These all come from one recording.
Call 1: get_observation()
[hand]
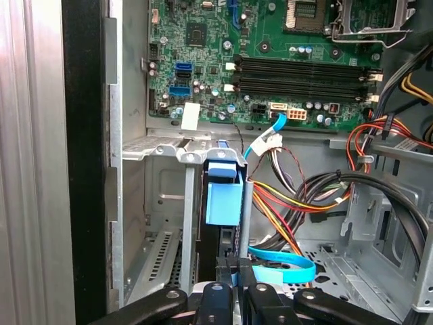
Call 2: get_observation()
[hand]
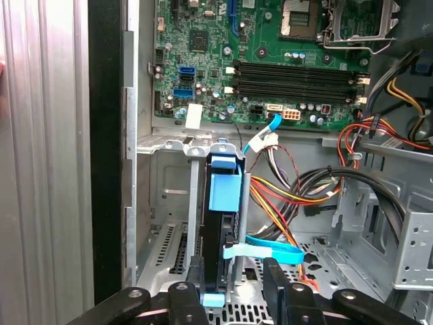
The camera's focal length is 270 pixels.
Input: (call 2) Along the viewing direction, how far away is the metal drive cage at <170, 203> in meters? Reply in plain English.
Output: Maybe 0.348 m.
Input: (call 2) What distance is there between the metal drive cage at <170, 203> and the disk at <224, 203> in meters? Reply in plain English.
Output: Roughly 0.175 m in a straight line.
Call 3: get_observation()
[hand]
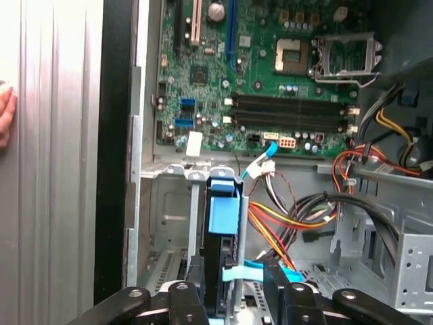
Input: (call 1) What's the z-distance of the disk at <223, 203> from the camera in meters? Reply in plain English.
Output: Roughly 0.163 m from the viewpoint.
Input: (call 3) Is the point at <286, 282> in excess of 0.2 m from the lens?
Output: Nope.
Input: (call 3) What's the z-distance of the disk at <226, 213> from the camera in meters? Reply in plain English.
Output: The disk at <226, 213> sits about 0.193 m away.
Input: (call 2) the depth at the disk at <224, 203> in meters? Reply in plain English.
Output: I'd say 0.188 m.
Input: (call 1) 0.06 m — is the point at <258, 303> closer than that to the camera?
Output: Nope.
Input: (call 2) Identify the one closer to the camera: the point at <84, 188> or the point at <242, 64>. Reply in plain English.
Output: the point at <242, 64>
